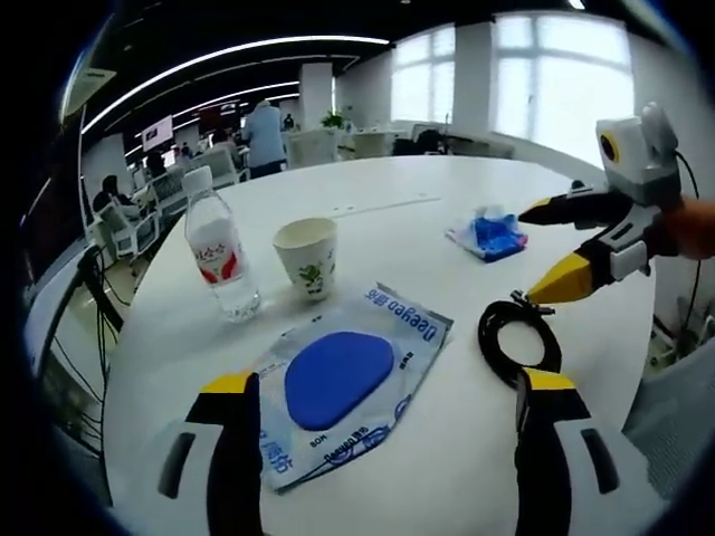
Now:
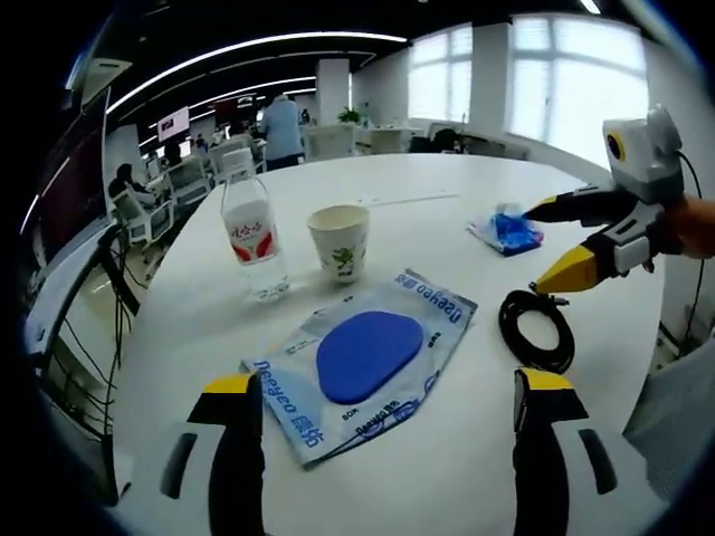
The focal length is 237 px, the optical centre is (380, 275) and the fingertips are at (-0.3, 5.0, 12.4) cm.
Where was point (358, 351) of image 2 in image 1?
[325, 375]
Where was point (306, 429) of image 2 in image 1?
[276, 455]
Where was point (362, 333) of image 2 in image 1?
[330, 355]
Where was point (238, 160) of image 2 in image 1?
[197, 180]
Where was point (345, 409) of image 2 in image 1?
[314, 435]
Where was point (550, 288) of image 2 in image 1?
[541, 300]
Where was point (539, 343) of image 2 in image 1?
[521, 358]
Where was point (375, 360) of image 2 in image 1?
[344, 384]
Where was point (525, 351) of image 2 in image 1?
[507, 368]
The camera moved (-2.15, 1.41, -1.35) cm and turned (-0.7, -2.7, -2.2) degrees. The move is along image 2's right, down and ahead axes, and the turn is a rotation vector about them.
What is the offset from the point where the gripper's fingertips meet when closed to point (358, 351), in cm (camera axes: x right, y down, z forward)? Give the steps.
Match in image 1: (325, 375)
Lens distortion: too large to triangulate
Depth by eye ~ 20.6 cm
Right of the camera ~ -2.1 cm
Down from the camera ~ 6.8 cm
Offset = (right, down, depth) - fingertips = (-2.1, 6.8, 20.6) - (-0.3, 5.0, 12.4) = (-1.8, 1.8, 8.2) cm
Between the fingers? no
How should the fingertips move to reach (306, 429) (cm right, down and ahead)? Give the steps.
Match in image 1: (276, 455)
Lens distortion: too large to triangulate
Depth by eye ~ 14.6 cm
Right of the camera ~ -5.6 cm
Down from the camera ~ 11.7 cm
Offset = (right, down, depth) - fingertips = (-5.6, 11.7, 14.6) - (-0.3, 5.0, 12.4) = (-5.3, 6.7, 2.2) cm
Between the fingers? no
